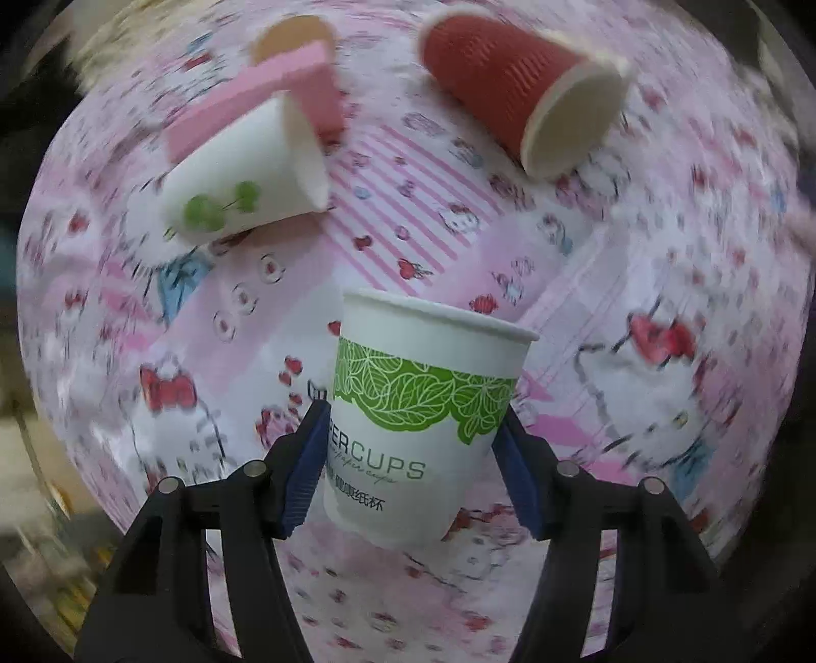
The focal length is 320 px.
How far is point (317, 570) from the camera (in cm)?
13.0
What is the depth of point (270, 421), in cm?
15.3
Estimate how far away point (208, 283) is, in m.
0.16
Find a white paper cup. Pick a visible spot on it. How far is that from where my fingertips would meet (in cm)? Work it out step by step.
Where the fingertips would meet: pixel (409, 409), depth ~ 13.1 cm
White paper cup: pixel (426, 439), depth ~ 8.5 cm
Ahead = object depth - fingertip depth = 8.5 - 13.1 = -4.6 cm
Right of the fingertips ~ 0.5 cm
Down from the fingertips ~ -0.3 cm
Straight-line distance = sqrt(ahead**2 + right**2 + down**2) = sqrt((-4.6)**2 + 0.5**2 + (-0.3)**2) = 4.6 cm
